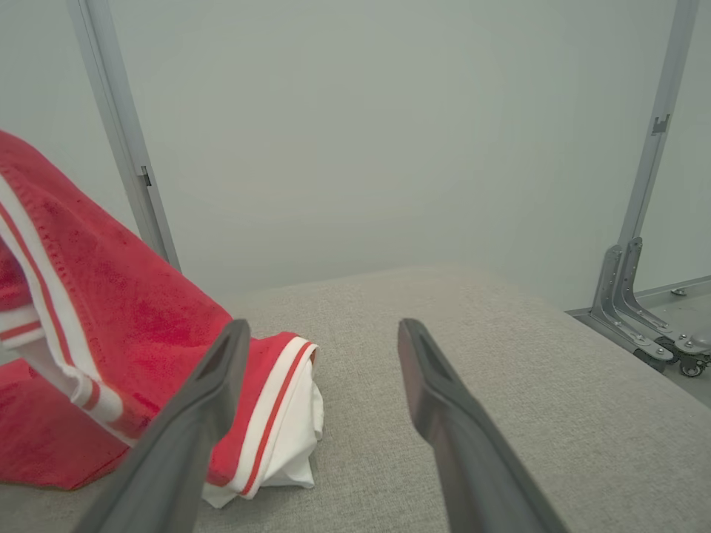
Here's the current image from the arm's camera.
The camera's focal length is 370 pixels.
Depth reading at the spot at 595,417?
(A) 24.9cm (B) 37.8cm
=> A
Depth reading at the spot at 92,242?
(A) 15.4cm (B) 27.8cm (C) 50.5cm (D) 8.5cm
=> A
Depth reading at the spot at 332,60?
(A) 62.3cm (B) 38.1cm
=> A
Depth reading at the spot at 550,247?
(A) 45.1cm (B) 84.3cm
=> B
